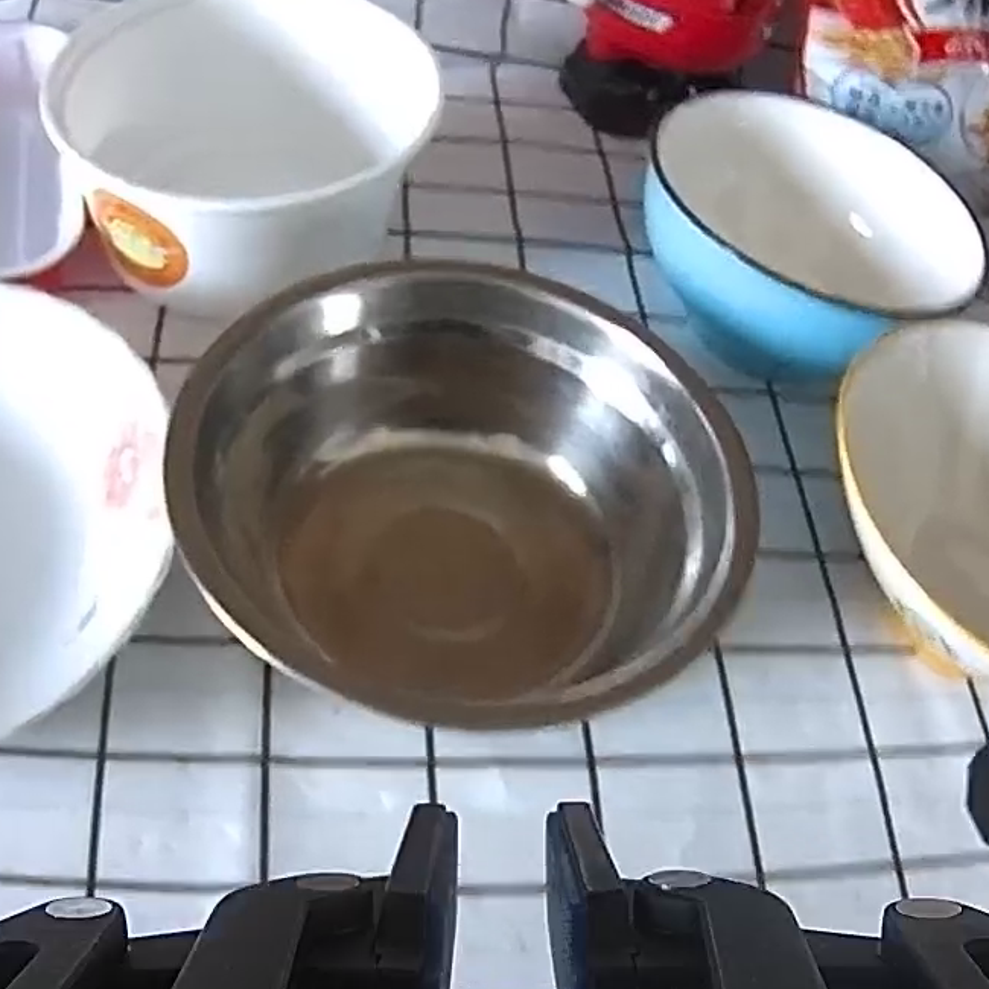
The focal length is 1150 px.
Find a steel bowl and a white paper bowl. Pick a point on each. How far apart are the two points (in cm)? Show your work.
Steel bowl: pixel (442, 489), depth ≈ 38.1 cm
White paper bowl: pixel (239, 131), depth ≈ 45.1 cm
Offset across the image ≈ 18.1 cm
Depth offset = 45.1 − 38.1 = 7.0 cm
Distance = √(offset across the image² + depth offset²) = √(18.1² + 7.0²) = 19.4 cm
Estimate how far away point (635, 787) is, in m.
0.332
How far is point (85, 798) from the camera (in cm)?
30.0
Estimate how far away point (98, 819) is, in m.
0.297
